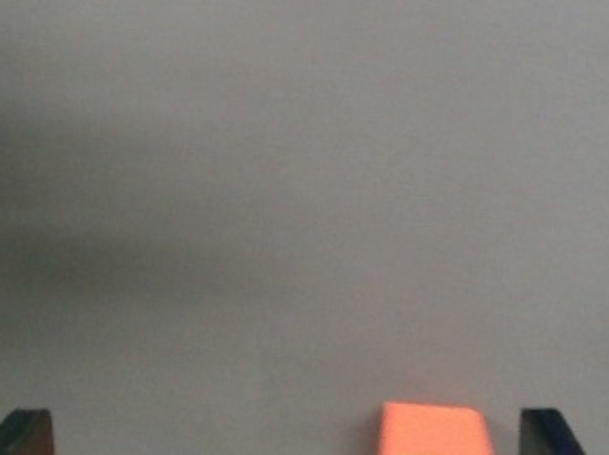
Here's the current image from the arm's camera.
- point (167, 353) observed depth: 54 cm
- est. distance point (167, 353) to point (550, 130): 29 cm
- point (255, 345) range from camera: 54 cm
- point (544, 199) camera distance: 50 cm
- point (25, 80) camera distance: 49 cm
